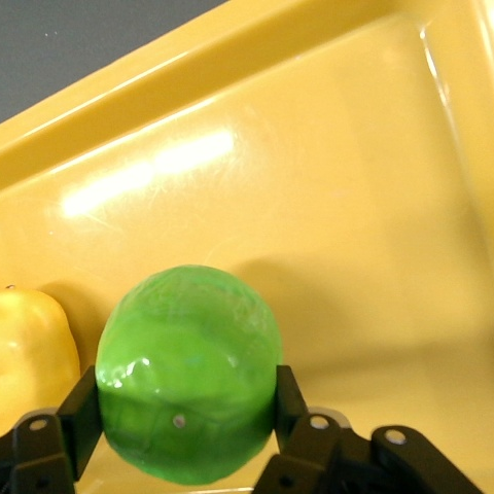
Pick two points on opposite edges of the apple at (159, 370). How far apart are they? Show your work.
True span ~ 6.2 cm
Opposite edges: (96, 363), (275, 385)
Apparent span = sqrt((275 - 96)**2 + (385 - 363)**2) = 180 px
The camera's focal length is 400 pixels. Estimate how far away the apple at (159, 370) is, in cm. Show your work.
Distance = focal length * true span / apparent span = 400 * 6.2 / 180 = 13.8 cm
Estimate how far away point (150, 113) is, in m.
0.208
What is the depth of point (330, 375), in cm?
20.2
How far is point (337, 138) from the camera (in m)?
0.185
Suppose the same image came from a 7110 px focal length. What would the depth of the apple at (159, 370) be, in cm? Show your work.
Distance = focal length * true span / apparent span = 7110 * 6.2 / 180 = 244.9 cm
